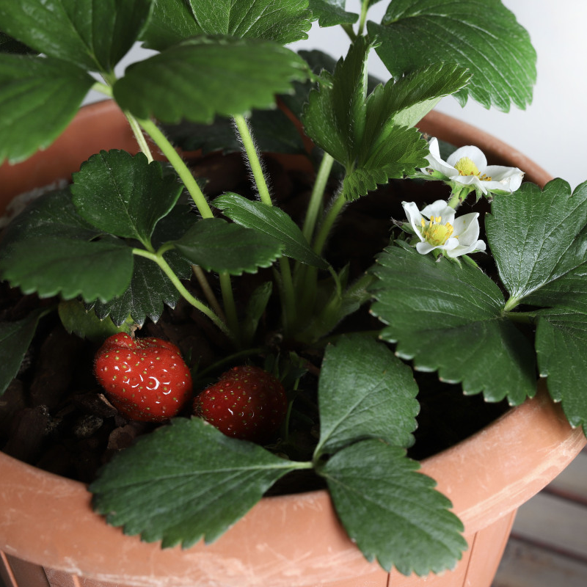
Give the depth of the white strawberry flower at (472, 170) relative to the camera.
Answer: 13.8 inches.
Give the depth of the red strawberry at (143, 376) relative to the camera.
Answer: 12.4 inches.
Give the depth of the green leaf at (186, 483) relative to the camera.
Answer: 11.0 inches.
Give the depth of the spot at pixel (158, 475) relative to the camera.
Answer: 11.0 inches.
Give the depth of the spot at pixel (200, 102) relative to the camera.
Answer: 9.6 inches.
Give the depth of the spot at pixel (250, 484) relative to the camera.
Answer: 11.0 inches.
